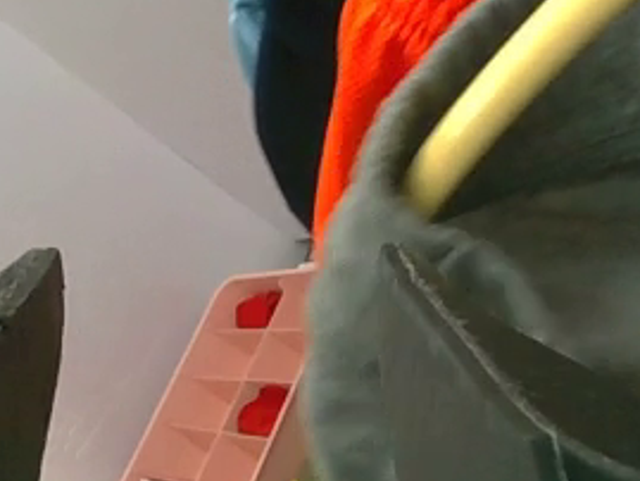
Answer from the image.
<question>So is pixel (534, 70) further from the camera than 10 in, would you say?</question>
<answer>no</answer>
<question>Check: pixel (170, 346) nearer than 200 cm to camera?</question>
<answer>yes</answer>
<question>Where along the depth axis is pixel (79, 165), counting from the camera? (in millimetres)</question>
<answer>Roughly 1055 mm from the viewpoint.</answer>
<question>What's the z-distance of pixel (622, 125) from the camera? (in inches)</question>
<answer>Around 6.4 in.</answer>
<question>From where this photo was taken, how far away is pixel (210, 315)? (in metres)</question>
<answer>Maybe 1.100 m.</answer>
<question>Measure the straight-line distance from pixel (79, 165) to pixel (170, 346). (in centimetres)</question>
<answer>My estimate is 23.5 cm.</answer>
